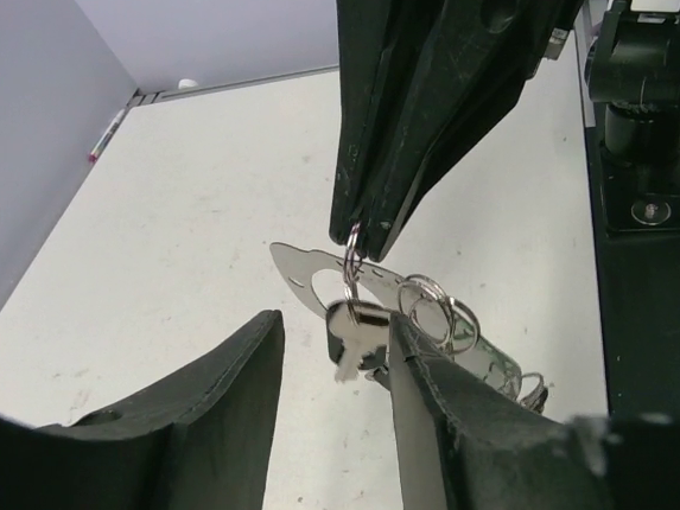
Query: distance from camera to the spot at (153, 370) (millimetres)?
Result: 523
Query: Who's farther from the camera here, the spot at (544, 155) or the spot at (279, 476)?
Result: spot at (544, 155)
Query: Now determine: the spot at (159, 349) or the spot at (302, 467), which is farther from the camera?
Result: spot at (159, 349)
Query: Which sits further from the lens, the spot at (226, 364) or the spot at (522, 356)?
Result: spot at (522, 356)
